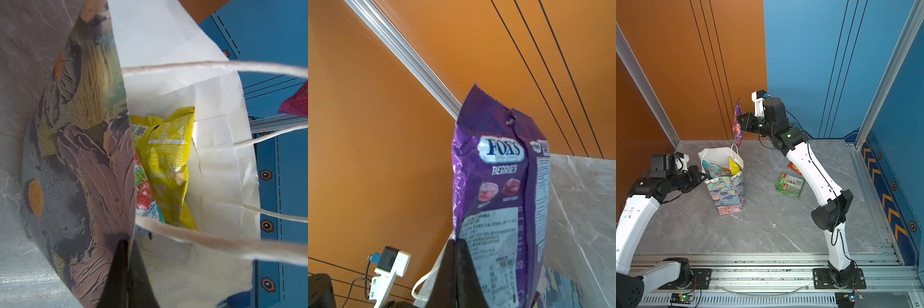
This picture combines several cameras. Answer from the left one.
[INFO] the yellow packet at <167, 160> distance to camera: 197mm
[INFO] end effector lateral offset to the yellow packet at <167, 160>: Right 44mm
